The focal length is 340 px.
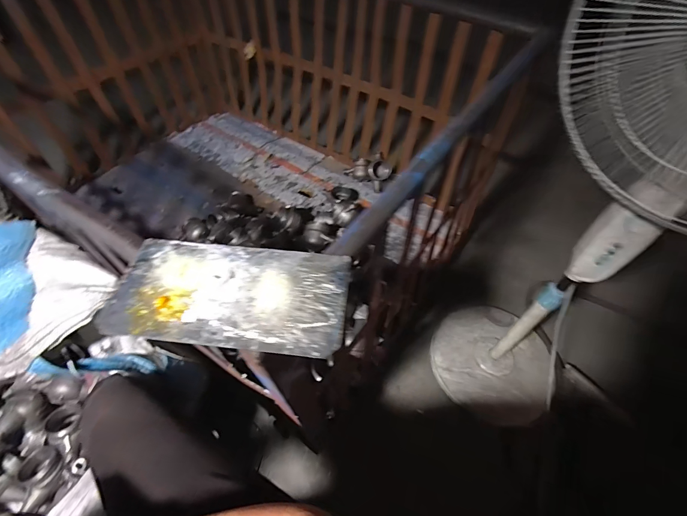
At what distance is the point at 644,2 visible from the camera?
0.334m

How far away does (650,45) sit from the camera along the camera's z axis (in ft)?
1.114

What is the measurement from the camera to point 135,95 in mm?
1424

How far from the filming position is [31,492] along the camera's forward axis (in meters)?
0.712

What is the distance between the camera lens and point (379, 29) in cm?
104.5

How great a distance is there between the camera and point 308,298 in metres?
0.344

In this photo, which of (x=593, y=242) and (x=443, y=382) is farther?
(x=443, y=382)

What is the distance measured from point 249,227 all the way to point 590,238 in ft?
2.828

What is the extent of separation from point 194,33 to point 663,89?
1.583m

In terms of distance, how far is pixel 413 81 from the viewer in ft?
3.588

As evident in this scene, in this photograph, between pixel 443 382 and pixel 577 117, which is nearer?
pixel 577 117

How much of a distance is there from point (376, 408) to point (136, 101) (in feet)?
5.122

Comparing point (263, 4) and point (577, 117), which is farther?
point (263, 4)

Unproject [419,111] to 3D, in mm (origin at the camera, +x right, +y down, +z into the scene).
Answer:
(257, -494, 1144)

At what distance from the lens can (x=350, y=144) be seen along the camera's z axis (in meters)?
1.436

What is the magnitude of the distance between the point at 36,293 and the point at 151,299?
1.570 ft

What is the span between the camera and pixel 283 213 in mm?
1084

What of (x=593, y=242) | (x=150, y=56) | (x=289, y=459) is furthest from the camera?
(x=150, y=56)

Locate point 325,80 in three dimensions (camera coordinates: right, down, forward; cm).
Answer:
(-7.0, -69.7, 133.0)

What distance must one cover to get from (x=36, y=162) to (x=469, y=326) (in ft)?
5.465

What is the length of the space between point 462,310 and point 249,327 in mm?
1005

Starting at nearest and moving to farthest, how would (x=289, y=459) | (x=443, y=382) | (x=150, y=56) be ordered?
(x=289, y=459)
(x=443, y=382)
(x=150, y=56)

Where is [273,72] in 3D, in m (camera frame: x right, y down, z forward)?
(-0.293, -0.772, 1.405)
